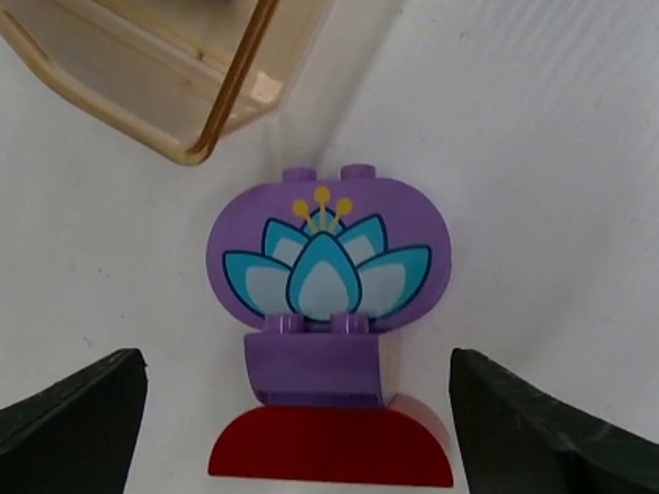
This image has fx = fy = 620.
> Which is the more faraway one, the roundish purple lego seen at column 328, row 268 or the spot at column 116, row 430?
roundish purple lego seen at column 328, row 268
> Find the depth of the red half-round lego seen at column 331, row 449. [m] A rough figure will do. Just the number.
0.15
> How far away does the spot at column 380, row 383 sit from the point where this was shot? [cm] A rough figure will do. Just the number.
14
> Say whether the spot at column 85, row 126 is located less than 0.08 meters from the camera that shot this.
No.
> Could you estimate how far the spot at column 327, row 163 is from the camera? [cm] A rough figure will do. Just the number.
19
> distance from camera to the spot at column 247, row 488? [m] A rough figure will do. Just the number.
0.23
